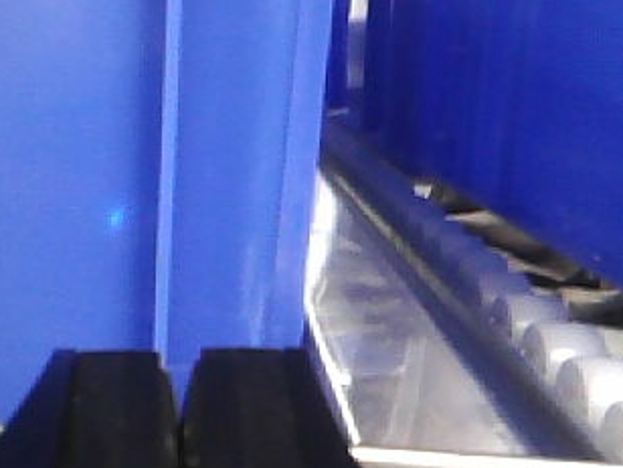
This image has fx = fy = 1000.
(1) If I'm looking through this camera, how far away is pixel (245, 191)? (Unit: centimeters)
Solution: 21.4 cm.
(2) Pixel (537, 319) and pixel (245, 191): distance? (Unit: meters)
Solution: 0.172 m.
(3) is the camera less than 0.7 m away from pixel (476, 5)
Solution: Yep.
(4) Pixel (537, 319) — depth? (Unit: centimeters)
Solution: 35.7 cm.
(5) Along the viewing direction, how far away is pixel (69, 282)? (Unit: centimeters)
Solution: 21.4 cm.
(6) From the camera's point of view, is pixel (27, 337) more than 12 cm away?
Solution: Yep.
